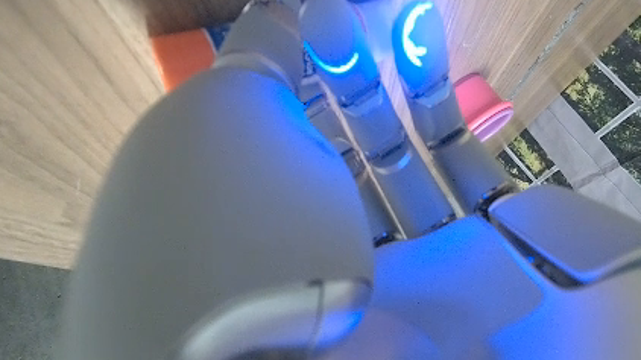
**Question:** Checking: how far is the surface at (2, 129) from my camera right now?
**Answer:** The surface at (2, 129) sits about 0.141 metres away.

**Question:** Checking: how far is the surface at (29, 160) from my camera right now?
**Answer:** The surface at (29, 160) sits about 0.159 metres away.

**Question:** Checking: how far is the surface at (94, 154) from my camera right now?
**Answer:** The surface at (94, 154) sits about 0.173 metres away.

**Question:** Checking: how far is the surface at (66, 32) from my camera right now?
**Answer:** The surface at (66, 32) sits about 0.120 metres away.

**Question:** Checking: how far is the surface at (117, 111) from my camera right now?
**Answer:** The surface at (117, 111) sits about 0.157 metres away.

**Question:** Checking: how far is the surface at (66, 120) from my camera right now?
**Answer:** The surface at (66, 120) sits about 0.150 metres away.

